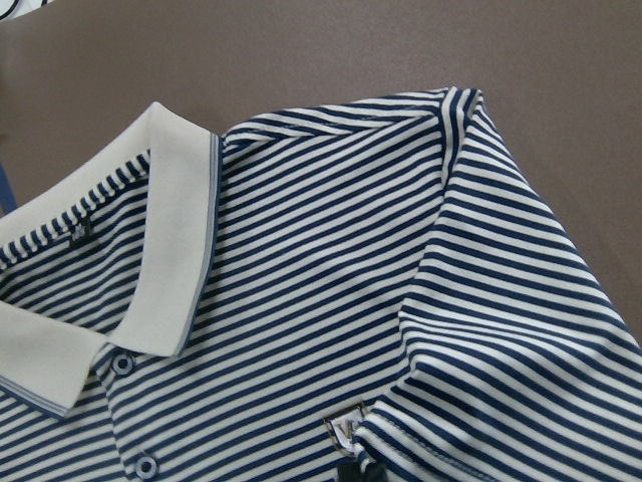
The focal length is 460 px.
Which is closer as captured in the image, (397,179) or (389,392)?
(389,392)

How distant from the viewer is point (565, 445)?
173 millimetres

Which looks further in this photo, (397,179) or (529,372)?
(397,179)

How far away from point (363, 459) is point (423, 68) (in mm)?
182

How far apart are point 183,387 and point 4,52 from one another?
0.242m

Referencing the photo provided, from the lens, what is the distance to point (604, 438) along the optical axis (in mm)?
174

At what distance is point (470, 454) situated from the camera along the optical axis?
170mm

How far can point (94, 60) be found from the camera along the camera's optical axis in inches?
10.97

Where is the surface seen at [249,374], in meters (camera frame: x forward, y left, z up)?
(0.222, 0.035, -0.064)

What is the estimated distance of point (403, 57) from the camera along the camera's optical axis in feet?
0.779

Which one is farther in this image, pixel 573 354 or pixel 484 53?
pixel 484 53

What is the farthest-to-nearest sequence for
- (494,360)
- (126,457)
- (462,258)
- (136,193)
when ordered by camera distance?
(136,193)
(126,457)
(462,258)
(494,360)

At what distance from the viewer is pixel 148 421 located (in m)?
0.222

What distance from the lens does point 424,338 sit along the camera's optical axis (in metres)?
0.183

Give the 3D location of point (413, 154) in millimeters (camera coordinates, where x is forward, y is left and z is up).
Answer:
(223, -44, 41)

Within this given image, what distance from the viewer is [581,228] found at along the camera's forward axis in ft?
0.670

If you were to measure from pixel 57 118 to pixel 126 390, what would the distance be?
0.166 metres

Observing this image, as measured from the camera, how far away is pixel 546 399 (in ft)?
0.573

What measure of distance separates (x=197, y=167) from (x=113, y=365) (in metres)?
0.108

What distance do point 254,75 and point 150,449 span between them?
19.7cm

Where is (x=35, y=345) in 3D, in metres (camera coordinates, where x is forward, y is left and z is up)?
(0.241, 0.149, -0.055)

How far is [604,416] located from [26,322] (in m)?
0.273

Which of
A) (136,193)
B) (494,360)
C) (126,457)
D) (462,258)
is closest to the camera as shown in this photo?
(494,360)
